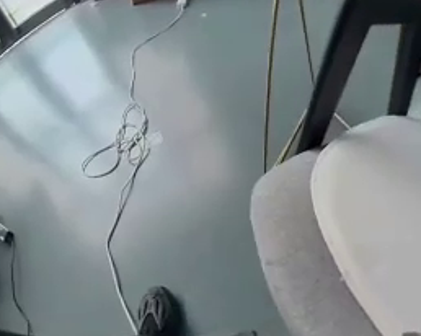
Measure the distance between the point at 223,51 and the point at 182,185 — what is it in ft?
2.48

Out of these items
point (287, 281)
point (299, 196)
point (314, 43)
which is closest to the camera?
point (287, 281)

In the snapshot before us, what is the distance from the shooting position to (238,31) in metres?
1.35

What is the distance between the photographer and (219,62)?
1229mm

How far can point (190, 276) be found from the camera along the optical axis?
0.74m

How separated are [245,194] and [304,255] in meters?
0.57

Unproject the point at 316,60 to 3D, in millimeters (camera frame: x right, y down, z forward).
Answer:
(439, -511, 1046)

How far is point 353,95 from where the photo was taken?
0.85 meters

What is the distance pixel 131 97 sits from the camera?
1298mm

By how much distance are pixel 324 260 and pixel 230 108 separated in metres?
0.88

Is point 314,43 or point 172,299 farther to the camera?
point 314,43

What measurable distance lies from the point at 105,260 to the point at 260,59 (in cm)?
105.0

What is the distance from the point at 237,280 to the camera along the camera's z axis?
26.63 inches

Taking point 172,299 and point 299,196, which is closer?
point 299,196

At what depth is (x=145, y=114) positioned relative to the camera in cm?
118.3

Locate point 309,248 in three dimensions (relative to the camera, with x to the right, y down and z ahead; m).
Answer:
(0.099, 0.085, 0.235)

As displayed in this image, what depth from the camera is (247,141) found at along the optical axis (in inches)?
36.36
